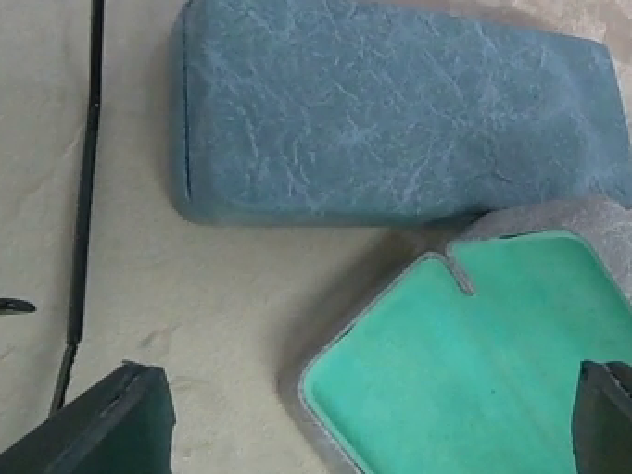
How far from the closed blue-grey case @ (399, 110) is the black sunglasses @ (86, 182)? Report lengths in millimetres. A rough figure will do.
The closed blue-grey case lies at a distance from the black sunglasses of about 89 mm.
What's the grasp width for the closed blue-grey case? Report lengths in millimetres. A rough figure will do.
The estimated width of the closed blue-grey case is 68 mm.
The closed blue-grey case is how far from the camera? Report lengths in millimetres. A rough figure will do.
The range from the camera to the closed blue-grey case is 213 mm.
